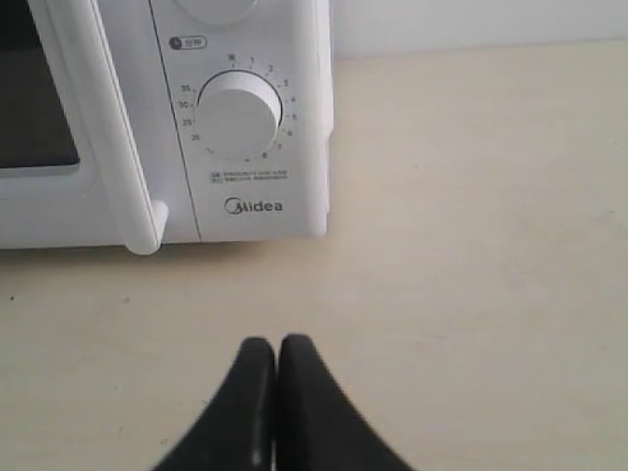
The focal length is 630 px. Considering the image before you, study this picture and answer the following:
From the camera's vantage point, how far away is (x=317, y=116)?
1.115 feet

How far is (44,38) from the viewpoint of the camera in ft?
1.004

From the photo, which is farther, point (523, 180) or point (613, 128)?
point (613, 128)

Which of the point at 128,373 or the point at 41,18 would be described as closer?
the point at 41,18

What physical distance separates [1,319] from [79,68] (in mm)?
178

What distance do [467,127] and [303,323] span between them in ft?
0.813

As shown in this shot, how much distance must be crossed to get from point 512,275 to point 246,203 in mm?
161

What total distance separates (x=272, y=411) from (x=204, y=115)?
0.247 metres

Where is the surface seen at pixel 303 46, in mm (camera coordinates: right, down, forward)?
(-5, -94, 310)

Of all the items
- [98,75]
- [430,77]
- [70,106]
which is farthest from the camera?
[430,77]

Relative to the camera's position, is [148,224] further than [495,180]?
No

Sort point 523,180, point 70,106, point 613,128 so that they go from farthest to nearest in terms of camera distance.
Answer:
point 613,128, point 523,180, point 70,106

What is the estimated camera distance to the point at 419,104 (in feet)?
1.821

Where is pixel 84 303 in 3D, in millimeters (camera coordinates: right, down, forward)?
(-141, 42, 384)

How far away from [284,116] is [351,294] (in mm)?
113

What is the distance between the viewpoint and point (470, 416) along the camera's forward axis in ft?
0.996

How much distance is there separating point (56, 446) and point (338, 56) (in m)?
0.471

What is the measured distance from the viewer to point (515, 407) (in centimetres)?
30.6

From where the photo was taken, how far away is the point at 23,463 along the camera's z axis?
299 millimetres

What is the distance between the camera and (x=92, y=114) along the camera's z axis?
0.301 m

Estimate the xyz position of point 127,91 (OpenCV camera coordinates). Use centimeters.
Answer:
(-9.9, -7.7, 32.8)

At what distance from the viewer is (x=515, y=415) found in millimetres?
303

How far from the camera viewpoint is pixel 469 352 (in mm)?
334
